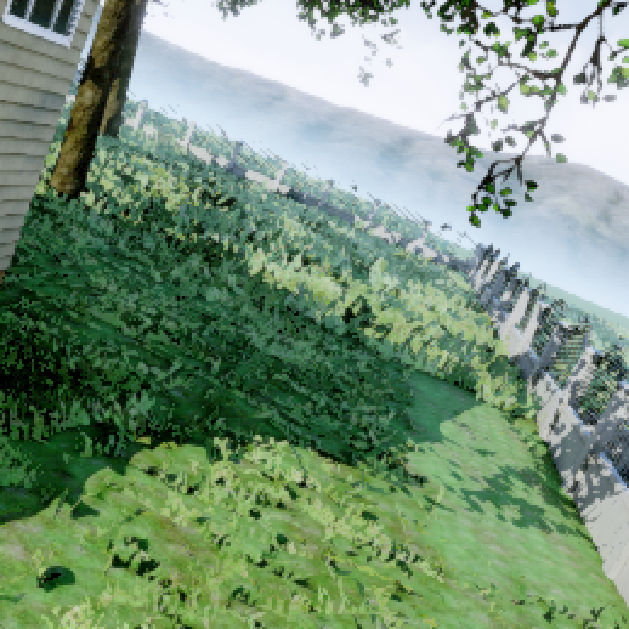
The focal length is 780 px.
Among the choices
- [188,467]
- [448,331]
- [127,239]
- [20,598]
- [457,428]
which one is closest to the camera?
[20,598]

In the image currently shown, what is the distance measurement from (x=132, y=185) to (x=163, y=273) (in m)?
8.71

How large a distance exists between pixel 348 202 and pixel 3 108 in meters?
50.1

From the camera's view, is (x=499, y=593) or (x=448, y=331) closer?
(x=499, y=593)

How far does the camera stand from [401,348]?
20.3 metres

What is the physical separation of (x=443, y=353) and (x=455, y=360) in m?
0.38

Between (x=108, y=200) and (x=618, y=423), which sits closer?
(x=618, y=423)

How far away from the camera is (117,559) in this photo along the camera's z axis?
7.23 meters

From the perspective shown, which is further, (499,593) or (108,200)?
(108,200)

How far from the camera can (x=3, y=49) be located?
9.56 meters

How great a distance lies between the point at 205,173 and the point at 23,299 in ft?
96.2

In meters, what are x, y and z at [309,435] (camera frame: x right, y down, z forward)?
(-0.14, 1.87, 12.16)

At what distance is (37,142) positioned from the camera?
37.9 feet

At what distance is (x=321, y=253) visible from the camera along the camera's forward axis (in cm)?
2789

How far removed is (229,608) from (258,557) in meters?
0.95

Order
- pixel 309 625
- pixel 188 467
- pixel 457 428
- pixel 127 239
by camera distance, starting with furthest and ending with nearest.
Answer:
1. pixel 127 239
2. pixel 457 428
3. pixel 188 467
4. pixel 309 625

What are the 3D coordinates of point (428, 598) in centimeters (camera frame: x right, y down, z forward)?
(125, 325, 923)

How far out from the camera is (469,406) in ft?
61.1

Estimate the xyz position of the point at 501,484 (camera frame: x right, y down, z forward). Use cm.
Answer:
(323, 299, 1435)

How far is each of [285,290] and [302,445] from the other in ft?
30.6

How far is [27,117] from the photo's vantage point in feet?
35.8

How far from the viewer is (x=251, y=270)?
890 inches

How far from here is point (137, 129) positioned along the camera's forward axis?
46.2m
